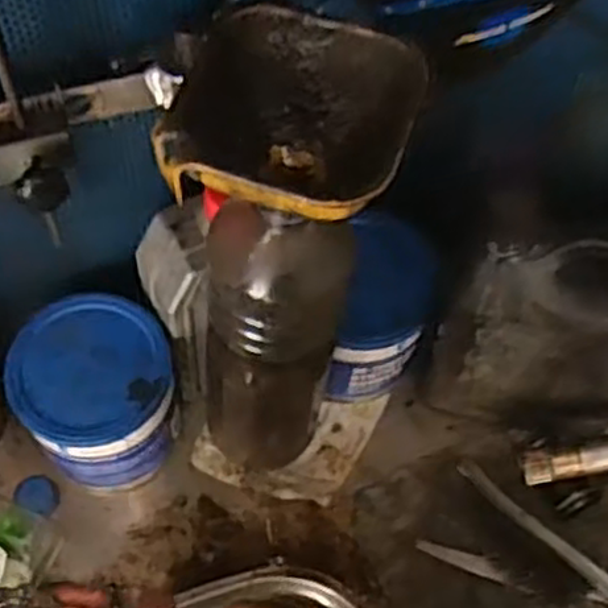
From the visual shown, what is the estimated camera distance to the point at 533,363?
0.59 metres

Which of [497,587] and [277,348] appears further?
[497,587]

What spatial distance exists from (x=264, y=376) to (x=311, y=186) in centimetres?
14.2

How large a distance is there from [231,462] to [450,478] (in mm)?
154

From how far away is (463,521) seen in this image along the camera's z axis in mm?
612

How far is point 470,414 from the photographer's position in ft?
2.12

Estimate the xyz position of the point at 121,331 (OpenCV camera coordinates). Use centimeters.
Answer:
(-11.6, 1.8, 57.7)

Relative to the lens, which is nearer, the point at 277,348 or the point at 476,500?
the point at 277,348

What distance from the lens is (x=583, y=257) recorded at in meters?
0.53

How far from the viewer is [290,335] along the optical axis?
0.48 m

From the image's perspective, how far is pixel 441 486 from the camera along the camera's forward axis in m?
0.63

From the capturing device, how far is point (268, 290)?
45.6 centimetres

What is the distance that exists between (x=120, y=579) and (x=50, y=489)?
0.08m

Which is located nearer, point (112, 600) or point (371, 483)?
point (112, 600)

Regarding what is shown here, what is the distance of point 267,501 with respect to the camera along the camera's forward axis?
62.9 centimetres

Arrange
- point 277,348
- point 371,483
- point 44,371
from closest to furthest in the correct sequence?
point 277,348, point 44,371, point 371,483

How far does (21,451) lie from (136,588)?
136mm

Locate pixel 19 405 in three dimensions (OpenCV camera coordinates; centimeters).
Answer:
(-17.7, 6.3, 55.4)

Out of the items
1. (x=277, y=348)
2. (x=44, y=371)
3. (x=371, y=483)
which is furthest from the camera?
(x=371, y=483)

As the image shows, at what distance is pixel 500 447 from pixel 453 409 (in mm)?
43

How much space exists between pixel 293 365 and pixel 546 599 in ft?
0.77

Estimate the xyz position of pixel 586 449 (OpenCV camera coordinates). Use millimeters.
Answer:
(179, 93, 584)

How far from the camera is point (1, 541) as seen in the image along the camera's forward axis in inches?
21.81
